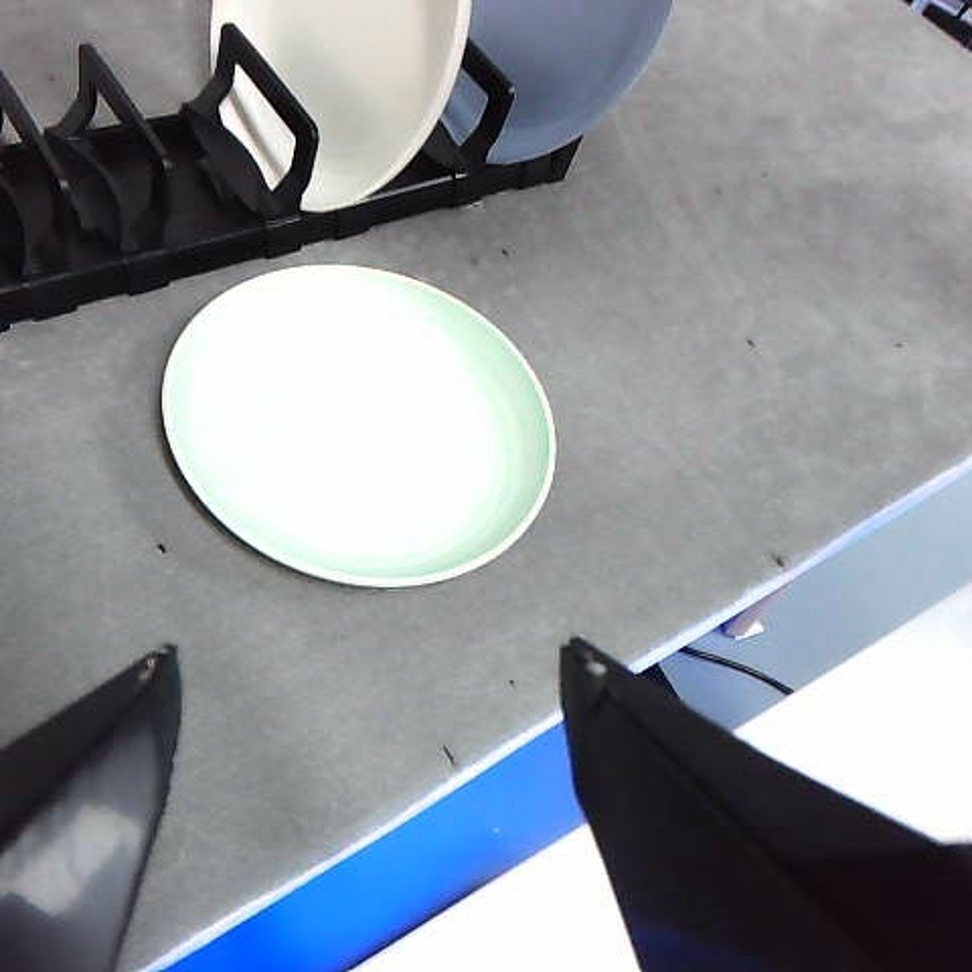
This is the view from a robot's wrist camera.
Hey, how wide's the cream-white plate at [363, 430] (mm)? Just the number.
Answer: 199
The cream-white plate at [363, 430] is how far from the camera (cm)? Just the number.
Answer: 47.9
